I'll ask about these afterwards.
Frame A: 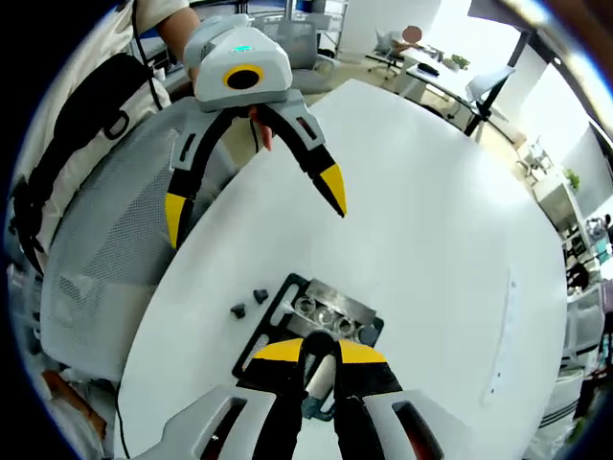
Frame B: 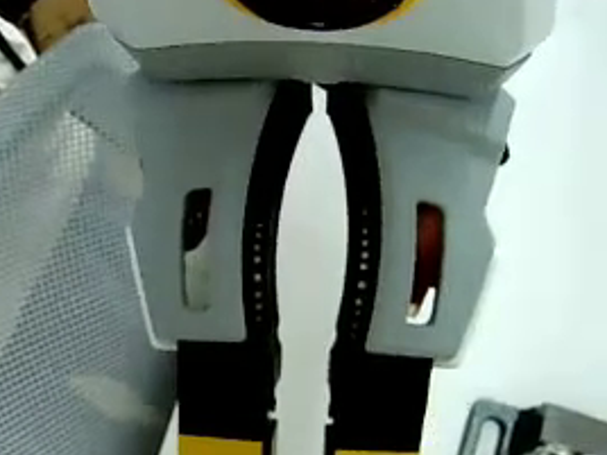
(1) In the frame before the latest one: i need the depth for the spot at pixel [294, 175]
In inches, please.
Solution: 12.5 inches
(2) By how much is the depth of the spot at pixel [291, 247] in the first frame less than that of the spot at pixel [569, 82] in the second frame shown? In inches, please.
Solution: 4.2 inches
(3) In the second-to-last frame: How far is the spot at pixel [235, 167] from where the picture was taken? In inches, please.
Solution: 12.6 inches
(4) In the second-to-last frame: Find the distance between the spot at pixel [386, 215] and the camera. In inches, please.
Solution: 12.1 inches
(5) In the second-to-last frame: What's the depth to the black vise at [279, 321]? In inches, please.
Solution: 9.2 inches
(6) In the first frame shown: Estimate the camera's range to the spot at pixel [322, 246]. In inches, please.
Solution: 10.9 inches
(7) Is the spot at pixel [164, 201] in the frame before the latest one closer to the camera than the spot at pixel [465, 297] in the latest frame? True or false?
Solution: False
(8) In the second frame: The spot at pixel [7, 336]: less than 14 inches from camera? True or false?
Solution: True
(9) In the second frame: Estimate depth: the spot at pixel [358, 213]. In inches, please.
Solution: 4.3 inches
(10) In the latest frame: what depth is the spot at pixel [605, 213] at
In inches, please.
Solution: 12.0 inches
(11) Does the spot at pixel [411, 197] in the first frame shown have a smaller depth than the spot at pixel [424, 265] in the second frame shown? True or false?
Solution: False
